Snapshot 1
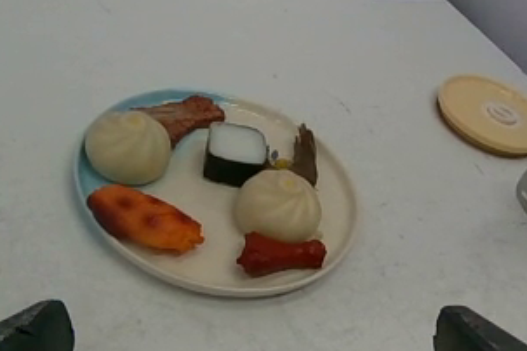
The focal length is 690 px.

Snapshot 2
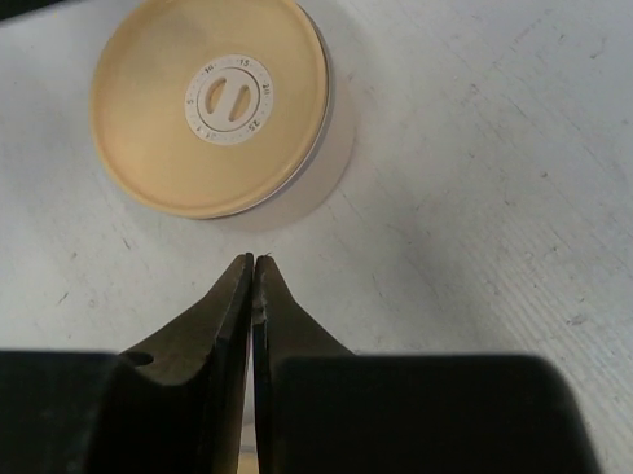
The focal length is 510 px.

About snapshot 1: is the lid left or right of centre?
right
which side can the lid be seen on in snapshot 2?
left
